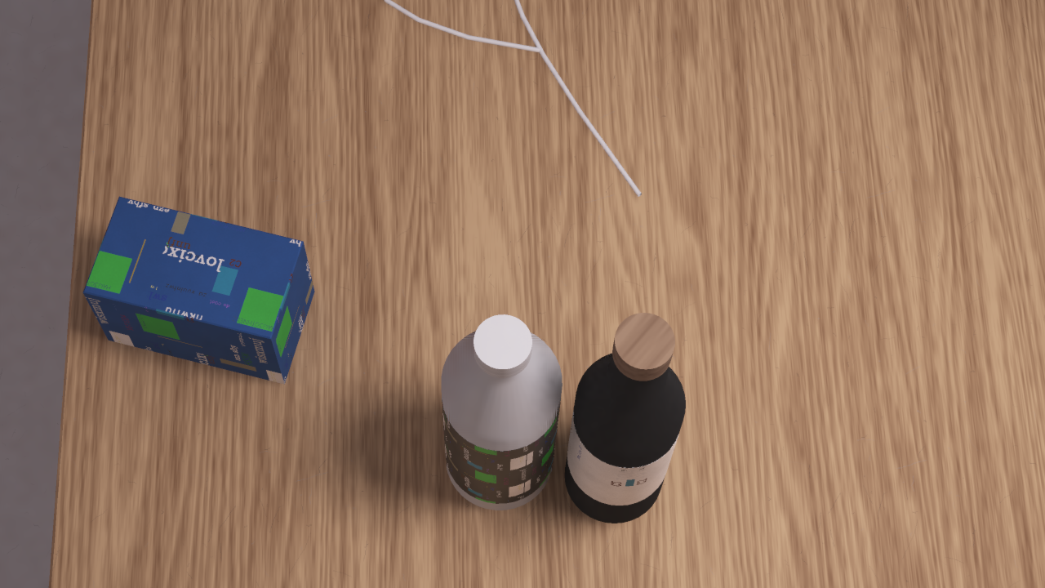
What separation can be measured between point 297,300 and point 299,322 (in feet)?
0.084

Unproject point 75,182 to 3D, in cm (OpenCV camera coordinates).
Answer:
(-51.3, -12.8, 207.3)

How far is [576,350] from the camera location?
3.726 ft

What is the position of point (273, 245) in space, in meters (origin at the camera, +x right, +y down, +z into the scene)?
(-0.148, -0.029, 1.072)

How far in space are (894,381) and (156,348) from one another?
0.461 metres

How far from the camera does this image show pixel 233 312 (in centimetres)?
105.5

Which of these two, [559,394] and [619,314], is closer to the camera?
[559,394]

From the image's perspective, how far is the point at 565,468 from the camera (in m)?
1.096

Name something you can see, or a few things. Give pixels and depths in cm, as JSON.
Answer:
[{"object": "box", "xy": [201, 289], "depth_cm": 106.0}]

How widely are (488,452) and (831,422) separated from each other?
0.814 ft

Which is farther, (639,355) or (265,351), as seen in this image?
(265,351)

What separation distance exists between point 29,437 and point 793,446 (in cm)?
109.6

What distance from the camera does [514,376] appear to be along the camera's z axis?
0.937 metres

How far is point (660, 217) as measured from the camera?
117.2 centimetres

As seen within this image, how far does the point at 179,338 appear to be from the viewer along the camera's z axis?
1092 mm

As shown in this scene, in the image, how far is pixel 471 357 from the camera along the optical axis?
0.948 metres

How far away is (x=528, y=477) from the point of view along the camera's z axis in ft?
3.432

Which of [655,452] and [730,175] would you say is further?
[730,175]
